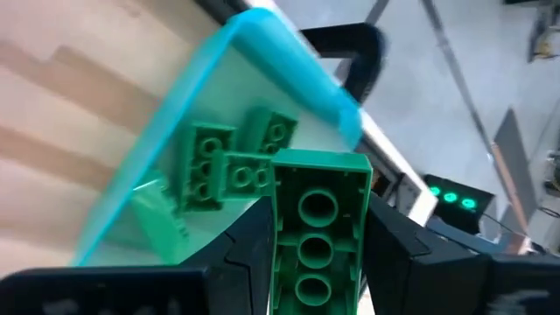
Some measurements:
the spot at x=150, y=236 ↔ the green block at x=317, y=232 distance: 13.4cm
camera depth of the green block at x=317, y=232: 9.1cm
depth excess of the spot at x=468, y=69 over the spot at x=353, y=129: 191.3cm
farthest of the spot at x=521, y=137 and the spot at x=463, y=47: the spot at x=521, y=137
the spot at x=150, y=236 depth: 18.0cm
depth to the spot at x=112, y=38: 16.8cm
